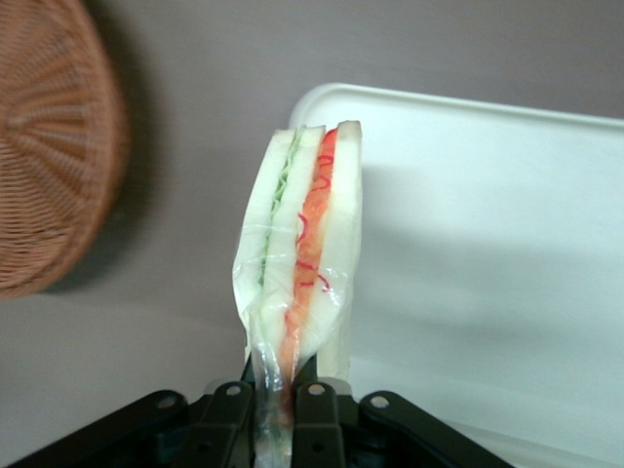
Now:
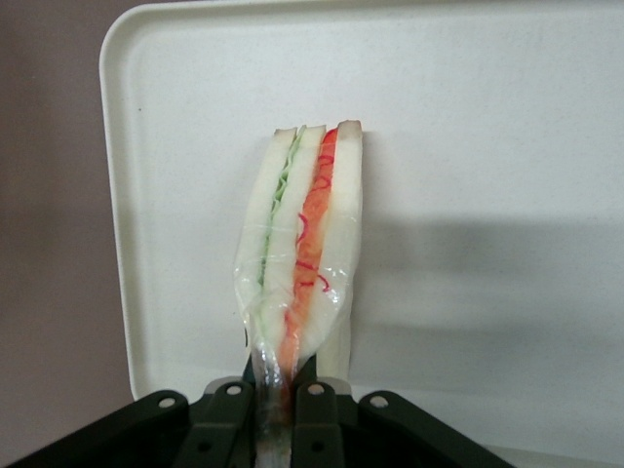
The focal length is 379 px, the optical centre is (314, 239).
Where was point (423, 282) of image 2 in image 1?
[512, 316]
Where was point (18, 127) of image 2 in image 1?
[200, 149]
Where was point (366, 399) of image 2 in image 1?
on the gripper
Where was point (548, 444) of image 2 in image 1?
[586, 449]
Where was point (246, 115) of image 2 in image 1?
[398, 173]
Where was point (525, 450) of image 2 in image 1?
[566, 451]
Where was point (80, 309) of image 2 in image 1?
[219, 299]
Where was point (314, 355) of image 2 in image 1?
moved
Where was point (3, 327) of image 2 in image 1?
[147, 303]
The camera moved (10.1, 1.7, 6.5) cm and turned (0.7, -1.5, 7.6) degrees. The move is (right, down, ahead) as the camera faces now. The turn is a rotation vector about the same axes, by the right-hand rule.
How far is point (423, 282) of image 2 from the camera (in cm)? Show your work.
Match in image 1: (512, 316)
Lens distortion: small
With the camera's turn undone = (512, 316) rotated by (-0.7, 1.5, -7.6) degrees = (534, 294)
Disparity in x = 534 - 423 = 111 px
Pixels from centre = 534 - 314 = 220 px
Depth = (focal length * move right - pixels from centre * move ahead) / disparity = (379 * 10.1 - 220 * 6.5) / 111 = (3827.9 - 1430) / 111 = 2397.9 / 111 = 21.6 cm
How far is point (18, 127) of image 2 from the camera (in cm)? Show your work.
Match in image 1: (200, 149)
Lens distortion: small
With the camera's turn undone = (200, 149) rotated by (-0.7, 1.5, -7.6) degrees = (201, 170)
Disparity in x = 201 - 18 = 183 px
Pixels from centre = 201 - 314 = -113 px
Depth = (focal length * move right - pixels from centre * move ahead) / disparity = (379 * 10.1 - (-113) * 6.5) / 183 = (3827.9 - (-734.5)) / 183 = 4562.4 / 183 = 24.9 cm
